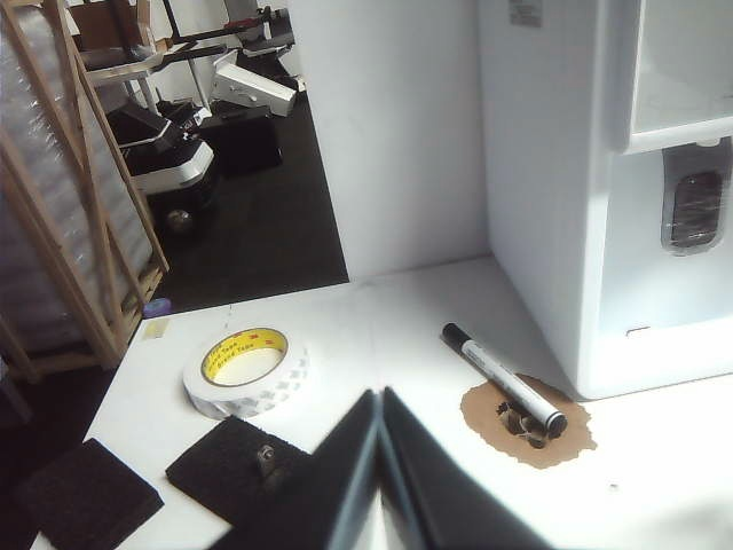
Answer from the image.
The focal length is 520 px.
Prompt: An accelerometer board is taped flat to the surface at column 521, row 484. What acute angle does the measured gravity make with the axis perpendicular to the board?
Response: 0 deg

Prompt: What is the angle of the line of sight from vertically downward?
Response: 56 deg

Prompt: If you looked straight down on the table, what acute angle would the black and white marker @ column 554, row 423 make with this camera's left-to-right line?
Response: 61 deg

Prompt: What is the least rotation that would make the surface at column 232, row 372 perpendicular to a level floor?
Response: 87 deg

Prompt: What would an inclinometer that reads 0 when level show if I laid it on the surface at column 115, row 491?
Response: 3 deg

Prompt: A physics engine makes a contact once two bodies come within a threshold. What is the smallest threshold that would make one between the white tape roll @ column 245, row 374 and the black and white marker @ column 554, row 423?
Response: 13.3 cm

